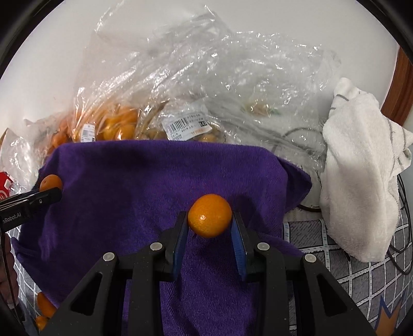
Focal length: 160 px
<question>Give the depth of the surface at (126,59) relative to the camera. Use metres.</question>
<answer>around 0.173 m</answer>
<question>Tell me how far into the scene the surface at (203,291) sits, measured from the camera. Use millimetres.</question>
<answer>around 105 mm</answer>
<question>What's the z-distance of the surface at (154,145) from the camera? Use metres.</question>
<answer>around 0.156 m</answer>
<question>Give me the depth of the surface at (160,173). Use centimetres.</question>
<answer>around 16.7 cm</answer>
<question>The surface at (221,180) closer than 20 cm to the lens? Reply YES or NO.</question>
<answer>YES</answer>
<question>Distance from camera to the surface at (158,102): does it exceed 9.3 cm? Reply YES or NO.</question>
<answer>YES</answer>
